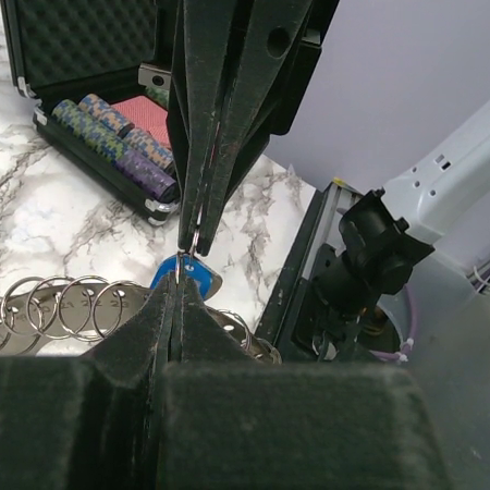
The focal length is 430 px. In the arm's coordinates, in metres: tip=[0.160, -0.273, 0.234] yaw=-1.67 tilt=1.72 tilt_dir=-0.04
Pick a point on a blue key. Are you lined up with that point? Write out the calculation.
Blue key: pixel (207, 277)
Spot straight below the gripper: (58, 489)
Gap right in the picture: about 0.015 m
Gap up in the picture: about 0.016 m
Picture right, in the arm's axes = (cos(yaw), sin(yaw)) = (cos(-1.67), sin(-1.67)) = (-0.099, -0.995)
Picture up, in the arm's axes = (-sin(yaw), cos(yaw)) = (0.995, -0.099)
Move = gap right * picture right + gap up * picture up = 0.015 * (-0.099, -0.995) + 0.016 * (0.995, -0.099) = (0.014, -0.017) m
Goal = tip + move = (0.160, -0.273) + (0.014, -0.017) = (0.174, -0.290) m
Length of the move = sqrt(0.014^2 + (-0.017)^2) = 0.022 m
Lined up (within 0.02 m)? 0.022 >= 0.02, so no
